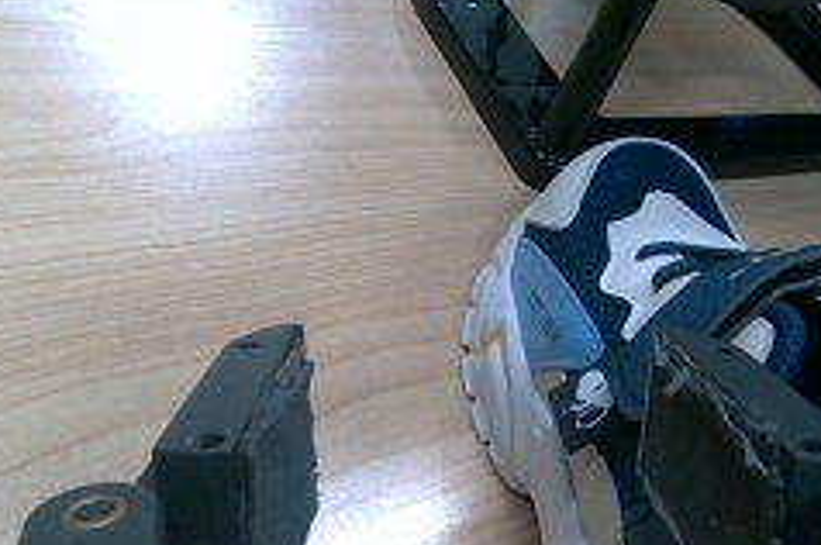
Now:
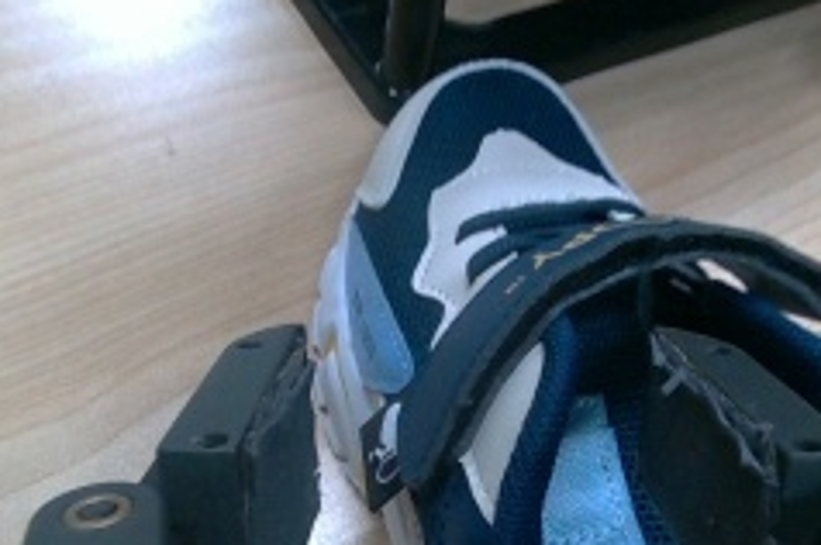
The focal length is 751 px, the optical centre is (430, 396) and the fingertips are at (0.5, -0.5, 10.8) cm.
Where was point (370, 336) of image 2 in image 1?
[554, 324]
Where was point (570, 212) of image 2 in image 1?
[729, 253]
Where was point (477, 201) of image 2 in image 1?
[651, 234]
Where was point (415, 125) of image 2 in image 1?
[591, 172]
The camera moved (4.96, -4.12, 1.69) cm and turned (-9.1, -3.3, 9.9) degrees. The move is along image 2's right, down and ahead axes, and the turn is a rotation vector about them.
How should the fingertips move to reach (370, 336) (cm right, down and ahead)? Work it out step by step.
Match in image 1: (554, 324)
Lens distortion: small
Without the rotation = (554, 324) rotated by (9.1, 3.3, -9.9) degrees = (578, 175)
Parallax in x = 578 - 370 = 208 px
Pixels from centre = 578 - 430 = 148 px
Depth = (focal length * move right - pixels from centre * move ahead) / parallax = (751 * 4.96 - 148 * 1.69) / 208 = (3724.96 - 250.12) / 208 = 3474.84 / 208 = 16.7 cm
Right of the camera = (x - centre x) * depth / focal length = (370 - 430) * 16.7 / 751 = -1.3 cm
Down from the camera = (y - centre y) * depth / focal length = (336 - 396) * 16.7 / 751 = -1.3 cm
Offset = (right, down, depth) - fingertips = (-1.3, -1.3, 16.7) - (0.5, -0.5, 10.8) = (-1.8, -0.8, 5.9) cm
Between the fingers? no
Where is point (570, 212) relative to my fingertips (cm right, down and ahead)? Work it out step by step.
Match in image 1: (729, 253)
Lens distortion: small
Without the rotation = (729, 253) rotated by (9.1, 3.3, -9.9) degrees = (755, 61)
Parallax in x = 755 - 570 = 185 px
Pixels from centre = 755 - 430 = 325 px
Depth = (focal length * move right - pixels from centre * move ahead) / parallax = (751 * 4.96 - 325 * 1.69) / 185 = (3724.96 - 549.25) / 185 = 3175.71 / 185 = 17.2 cm
Right of the camera = (x - centre x) * depth / focal length = (570 - 430) * 17.2 / 751 = 3.2 cm
Down from the camera = (y - centre y) * depth / focal length = (212 - 396) * 17.2 / 751 = -4.2 cm
Offset = (right, down, depth) - fingertips = (3.2, -4.2, 17.2) - (0.5, -0.5, 10.8) = (2.7, -3.7, 6.4) cm
Between the fingers? no
